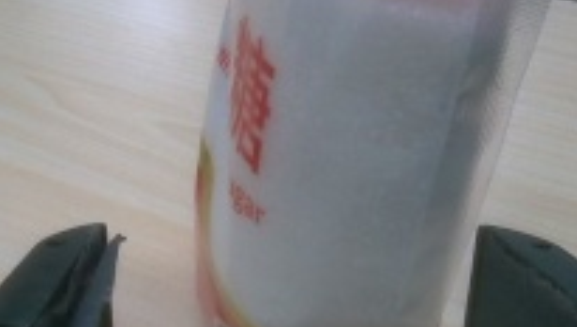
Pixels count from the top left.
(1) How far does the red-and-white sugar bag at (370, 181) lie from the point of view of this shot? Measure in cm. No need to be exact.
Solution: The red-and-white sugar bag at (370, 181) is at a depth of 10 cm.
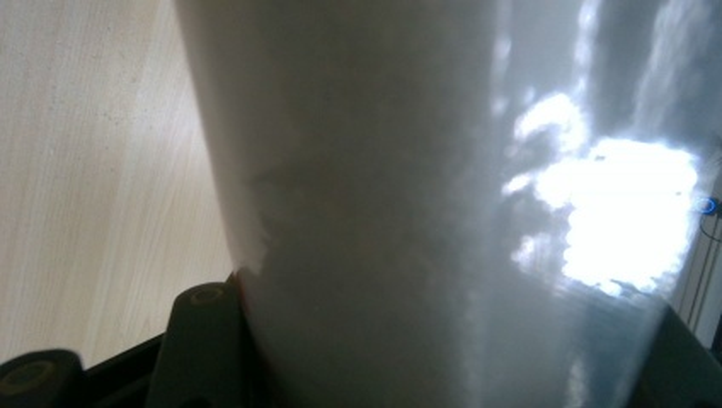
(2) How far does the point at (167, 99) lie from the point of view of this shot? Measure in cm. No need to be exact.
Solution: The point at (167, 99) is at a depth of 24 cm.
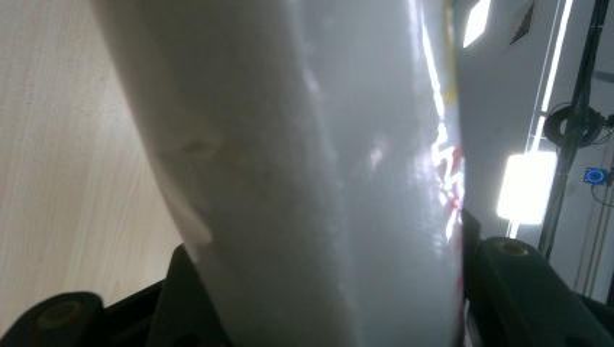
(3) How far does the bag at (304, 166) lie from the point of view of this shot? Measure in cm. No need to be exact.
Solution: The bag at (304, 166) is at a depth of 5 cm.
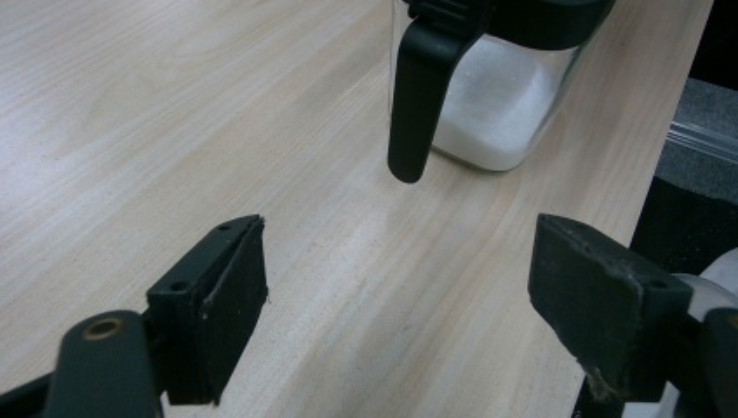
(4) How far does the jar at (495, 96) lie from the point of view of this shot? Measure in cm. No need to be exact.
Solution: The jar at (495, 96) is at a depth of 15 cm.
